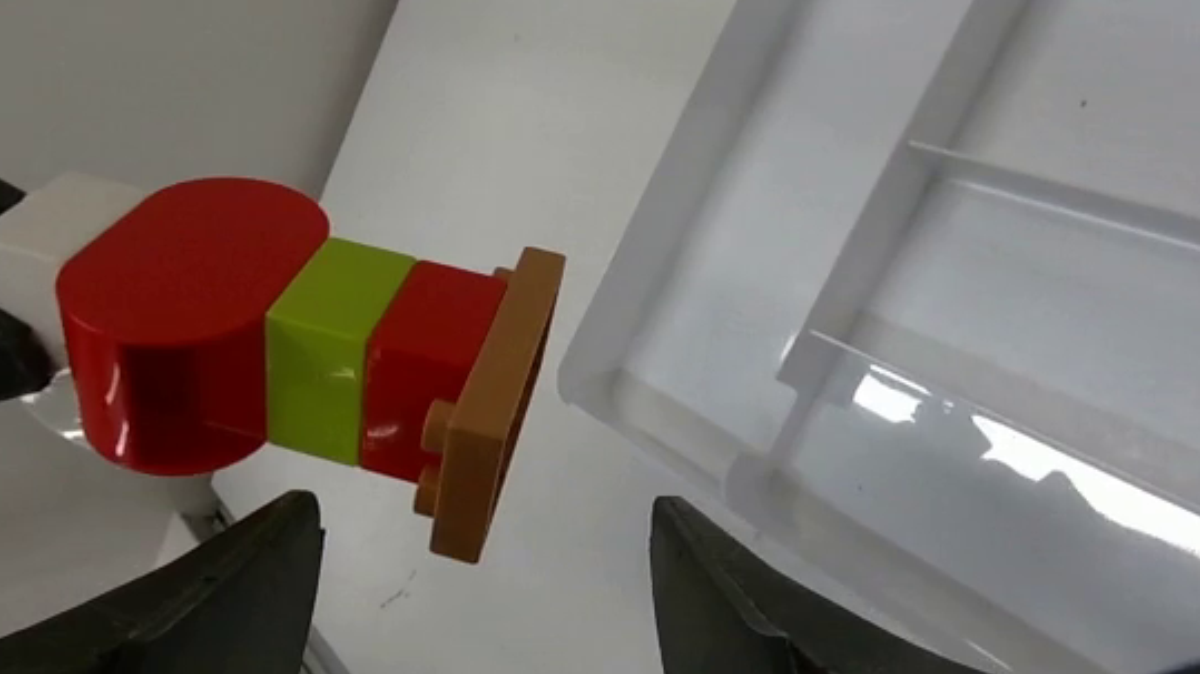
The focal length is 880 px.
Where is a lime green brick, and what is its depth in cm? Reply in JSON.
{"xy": [321, 323], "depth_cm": 15.4}
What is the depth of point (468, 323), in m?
0.160
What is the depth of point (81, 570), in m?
0.736
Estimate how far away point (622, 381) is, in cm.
45.0
